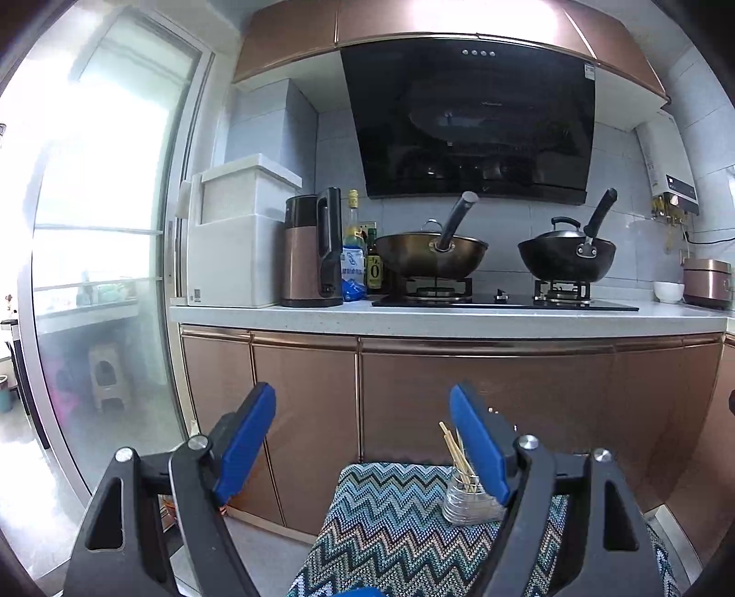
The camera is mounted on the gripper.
The range from the camera to the spot at pixel (250, 318) is twenty-three inches.
The camera sees the spot at pixel (373, 224) at a depth of forty-two inches.
Seen from the camera, the spot at pixel (525, 405) lies at a depth of nineteen inches.
For the spot at pixel (339, 230) versus the spot at pixel (270, 530), closer to the camera is the spot at pixel (339, 230).
